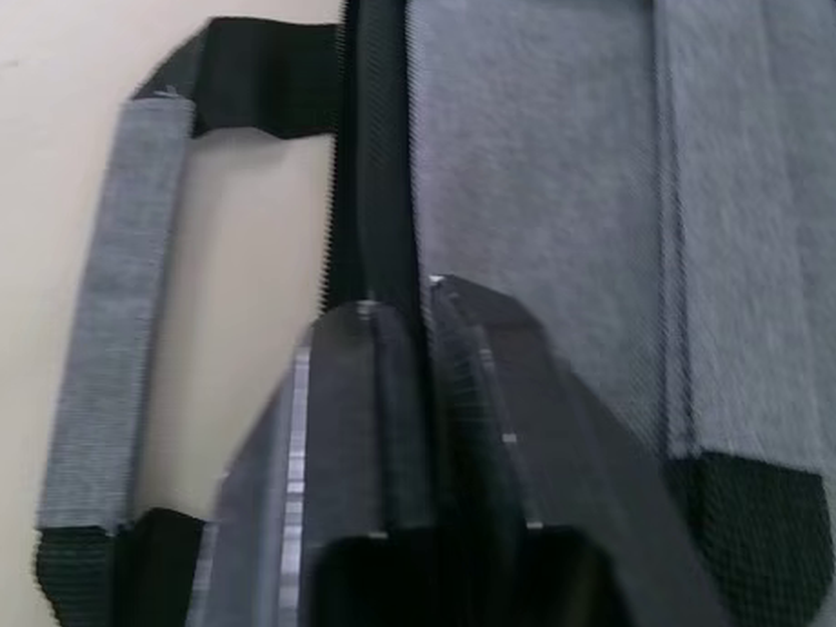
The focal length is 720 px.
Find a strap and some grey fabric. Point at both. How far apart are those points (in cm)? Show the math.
Strap: at (113, 573), depth ~ 9.8 cm
Grey fabric: at (89, 478), depth ~ 10.5 cm
Gap in the image plane ~ 1.2 cm
Depth gap = 10.5 - 9.8 = 0.7 cm
Straight-line distance = sqrt(gap in the image plane**2 + depth gap**2) = sqrt(1.2**2 + 0.7**2) = 1.4 cm
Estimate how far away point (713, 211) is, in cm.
10.2
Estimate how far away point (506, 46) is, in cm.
12.3
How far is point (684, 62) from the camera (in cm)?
11.7
